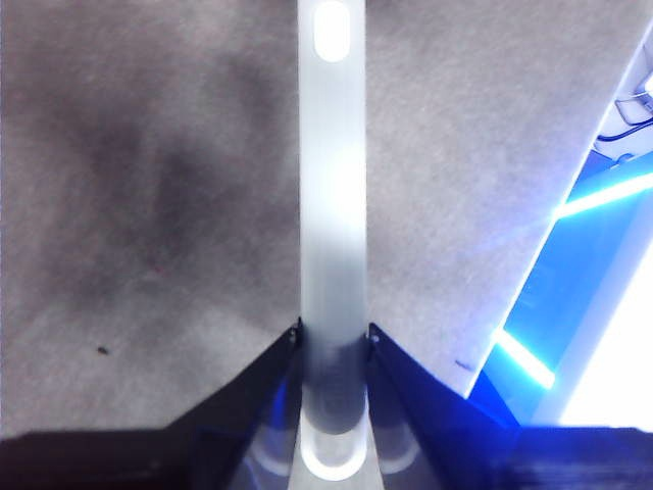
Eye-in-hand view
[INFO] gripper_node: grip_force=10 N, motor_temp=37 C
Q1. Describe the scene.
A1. A long, pale, shiny cylindrical object stretches down the middle of the view to a dark gripper at the bottom. Behind it is a mottled grey-brown surface with a few small dark specks. On the right, beyond the surface's edge, there are bright blue-white lights and some dark cable.

Q2. The point at x=333, y=203: more than 20 centimeters from the lens or not? Return JSON.
A2. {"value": false}

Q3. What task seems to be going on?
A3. Possibly holding or handling a pale cylindrical object.

Q4. Tell me how far into the scene the worktop at x=134, y=173 sits, measured from the camera. Give it in cm. Return JSON.
A4. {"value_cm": 20.4}

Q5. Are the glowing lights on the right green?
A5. No, the glowing lights on the right are blue-white.

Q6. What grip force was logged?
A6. The logged grip force was 10 N.

Q7. Under 12 centimeters from the camera, pixel x=108, y=305? Return JSON.
A7. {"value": false}

Q8. Estimate the camera's range to pixel x=337, y=246. Give it in cm. Return JSON.
A8. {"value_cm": 12.0}

